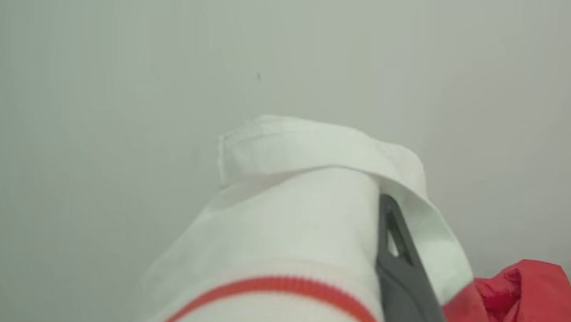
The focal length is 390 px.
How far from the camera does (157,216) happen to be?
2.005 ft

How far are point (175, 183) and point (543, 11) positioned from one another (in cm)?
62.7

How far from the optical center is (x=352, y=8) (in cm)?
54.7

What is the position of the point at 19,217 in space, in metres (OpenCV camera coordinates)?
(-0.363, 0.079, 0.604)

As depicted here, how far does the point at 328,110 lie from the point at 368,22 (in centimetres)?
14.0

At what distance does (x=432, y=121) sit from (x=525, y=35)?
8.07 inches

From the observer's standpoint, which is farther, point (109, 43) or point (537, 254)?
point (537, 254)

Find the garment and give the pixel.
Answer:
(278, 245)

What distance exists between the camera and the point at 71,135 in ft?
1.903

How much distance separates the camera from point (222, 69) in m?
0.565

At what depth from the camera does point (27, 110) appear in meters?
0.571

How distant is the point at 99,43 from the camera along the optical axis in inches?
21.82

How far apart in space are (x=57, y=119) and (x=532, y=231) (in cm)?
78.0

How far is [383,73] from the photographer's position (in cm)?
57.0

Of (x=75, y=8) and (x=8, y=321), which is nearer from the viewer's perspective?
(x=75, y=8)

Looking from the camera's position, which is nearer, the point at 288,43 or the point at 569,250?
the point at 288,43

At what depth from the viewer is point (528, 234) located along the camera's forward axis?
639mm

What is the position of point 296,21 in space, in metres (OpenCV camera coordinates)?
(0.016, -0.194, 0.552)
